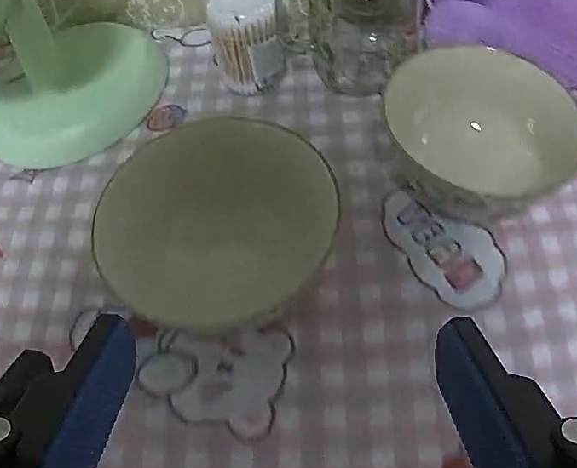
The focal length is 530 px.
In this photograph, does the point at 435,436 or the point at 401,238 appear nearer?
the point at 435,436

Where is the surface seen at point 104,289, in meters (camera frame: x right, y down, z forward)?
(-0.117, 0.037, 0.320)

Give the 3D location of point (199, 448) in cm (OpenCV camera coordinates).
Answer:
(-4.7, 11.6, 26.3)

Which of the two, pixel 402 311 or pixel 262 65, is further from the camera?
pixel 262 65

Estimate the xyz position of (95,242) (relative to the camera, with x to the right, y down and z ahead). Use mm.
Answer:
(-98, 5, 254)

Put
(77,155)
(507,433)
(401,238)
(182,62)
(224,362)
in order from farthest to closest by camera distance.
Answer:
(182,62), (77,155), (401,238), (224,362), (507,433)

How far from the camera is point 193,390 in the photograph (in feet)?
0.923

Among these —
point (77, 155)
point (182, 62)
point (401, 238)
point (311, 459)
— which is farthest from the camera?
point (182, 62)

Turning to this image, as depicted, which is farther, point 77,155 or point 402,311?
point 77,155

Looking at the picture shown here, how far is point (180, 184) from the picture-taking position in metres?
0.295

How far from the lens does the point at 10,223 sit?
353 mm

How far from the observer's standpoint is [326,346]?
0.290 m

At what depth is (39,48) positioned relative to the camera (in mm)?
368

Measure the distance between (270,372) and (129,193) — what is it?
126 millimetres

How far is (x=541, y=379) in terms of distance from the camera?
266 mm

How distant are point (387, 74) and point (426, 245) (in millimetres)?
137

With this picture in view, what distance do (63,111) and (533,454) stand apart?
40.4cm

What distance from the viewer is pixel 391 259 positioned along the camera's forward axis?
12.46 inches

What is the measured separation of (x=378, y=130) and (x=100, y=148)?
21.2 centimetres

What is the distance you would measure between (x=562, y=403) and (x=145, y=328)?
0.810 ft

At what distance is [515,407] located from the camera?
8.3cm

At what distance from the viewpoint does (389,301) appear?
302mm

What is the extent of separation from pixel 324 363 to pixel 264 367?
33 mm
